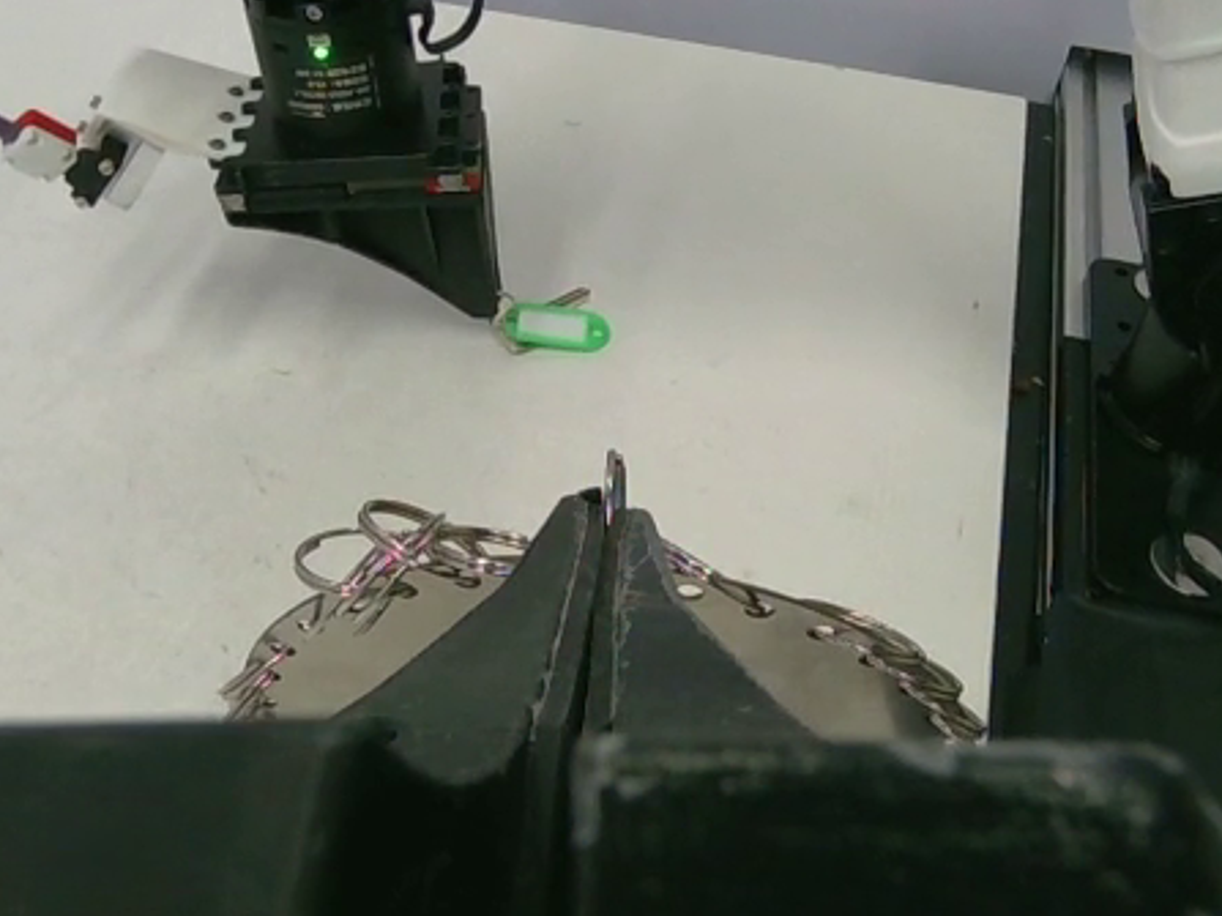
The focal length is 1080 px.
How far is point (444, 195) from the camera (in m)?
0.407
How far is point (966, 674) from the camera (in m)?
0.382
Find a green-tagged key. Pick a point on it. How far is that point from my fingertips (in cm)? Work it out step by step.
Where the fingertips would meet: pixel (606, 527), depth ~ 14.9 cm
Green-tagged key: pixel (534, 324), depth ~ 48.2 cm
Forward = object depth - fingertip depth = 48.2 - 14.9 = 33.3 cm
Right of the fingertips ~ -4.3 cm
Down from the fingertips ~ -5.2 cm
Straight-line distance = sqrt(forward**2 + right**2 + down**2) = sqrt(33.3**2 + (-4.3)**2 + (-5.2)**2) = 34.0 cm
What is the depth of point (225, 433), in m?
0.449
